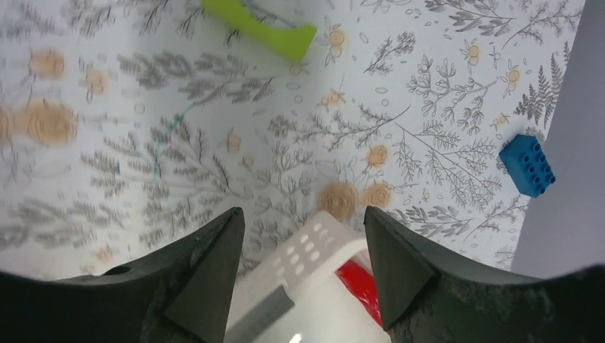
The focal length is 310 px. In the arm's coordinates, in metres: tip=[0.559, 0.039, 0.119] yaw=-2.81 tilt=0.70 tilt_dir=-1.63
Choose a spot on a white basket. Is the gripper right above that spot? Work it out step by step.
White basket: at (309, 256)
Going straight down, the gripper lands at: (263, 166)
Gap right in the picture ≈ 0.020 m
Gap up in the picture ≈ -0.053 m
Picture right, in the arm's axes = (cos(yaw), sin(yaw)) = (cos(-2.81), sin(-2.81)) = (-0.946, -0.326)
Picture up, in the arm's axes = (-sin(yaw), cos(yaw)) = (0.326, -0.946)
Move = gap right × picture right + gap up × picture up = 0.020 × (-0.946, -0.326) + (-0.053) × (0.326, -0.946) = (-0.036, 0.044) m
Goal = tip + move = (0.559, 0.039) + (-0.036, 0.044) = (0.523, 0.083) m
Distance to move = √((-0.036)² + 0.044²) = 0.057 m
Lined up (within 0.02 m)? 0.057 ≥ 0.02, so no
